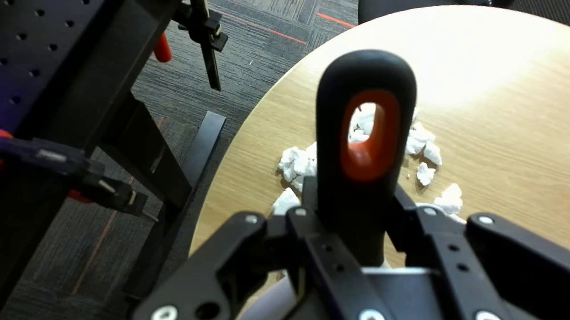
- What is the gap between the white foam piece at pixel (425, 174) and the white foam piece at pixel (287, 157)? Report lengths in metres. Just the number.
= 0.161
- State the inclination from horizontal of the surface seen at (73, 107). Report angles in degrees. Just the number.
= 1
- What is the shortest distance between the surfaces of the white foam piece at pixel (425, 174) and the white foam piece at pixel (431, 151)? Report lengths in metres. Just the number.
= 0.010
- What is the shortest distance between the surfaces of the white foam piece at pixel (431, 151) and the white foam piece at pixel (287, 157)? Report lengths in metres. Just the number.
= 0.171
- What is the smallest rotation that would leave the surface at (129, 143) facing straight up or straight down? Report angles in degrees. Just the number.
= 90
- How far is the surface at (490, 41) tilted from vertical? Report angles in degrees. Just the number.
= 90
